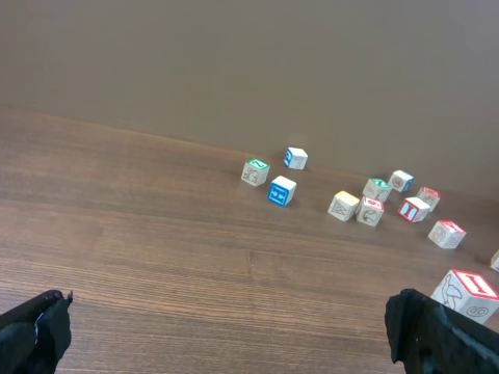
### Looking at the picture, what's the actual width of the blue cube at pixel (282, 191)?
Around 3.7 cm, I'd say.

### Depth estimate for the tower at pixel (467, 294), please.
27.4 cm, roughly.

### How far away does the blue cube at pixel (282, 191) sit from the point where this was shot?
That's 49.0 cm.

